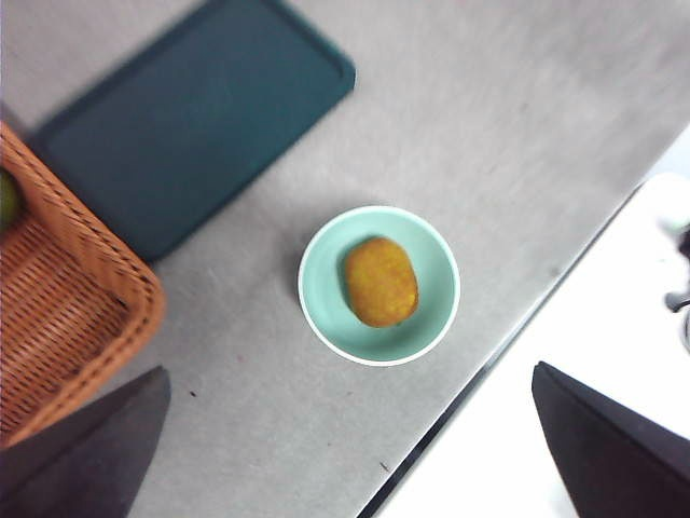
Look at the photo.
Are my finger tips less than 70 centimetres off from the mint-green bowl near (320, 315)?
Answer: yes
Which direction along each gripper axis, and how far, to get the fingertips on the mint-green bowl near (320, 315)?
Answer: left 2.7 centimetres, then down 10.9 centimetres, then forward 24.8 centimetres
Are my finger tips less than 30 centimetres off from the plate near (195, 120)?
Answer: no
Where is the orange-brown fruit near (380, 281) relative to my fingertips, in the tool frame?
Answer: right 2.0 centimetres, then down 7.5 centimetres, then forward 23.9 centimetres
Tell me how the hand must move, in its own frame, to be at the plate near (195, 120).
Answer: left 14.2 centimetres, then up 3.4 centimetres, then forward 35.3 centimetres
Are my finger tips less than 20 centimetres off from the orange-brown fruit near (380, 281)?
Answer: no
